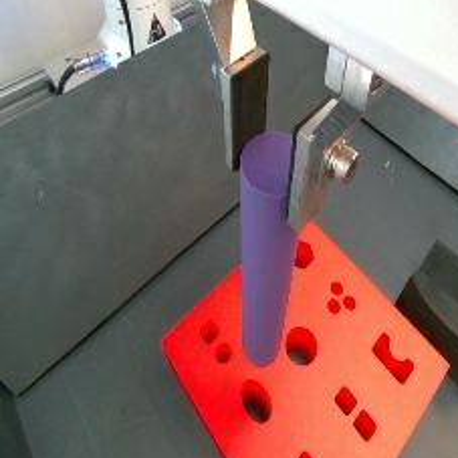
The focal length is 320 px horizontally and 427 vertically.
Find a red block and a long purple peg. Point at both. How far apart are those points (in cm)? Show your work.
Red block: at (394, 438), depth: about 30.8 cm
Long purple peg: at (263, 257), depth: about 17.6 cm
Difference across the image: about 19.2 cm
Depth difference = 30.8 - 17.6 = 13.2 cm
Distance = sqrt(difference across the image^2 + depth difference^2) = sqrt(19.2^2 + 13.2^2) = 23.3 cm
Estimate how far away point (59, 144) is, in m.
0.38
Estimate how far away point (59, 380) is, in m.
0.38
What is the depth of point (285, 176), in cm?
15.1
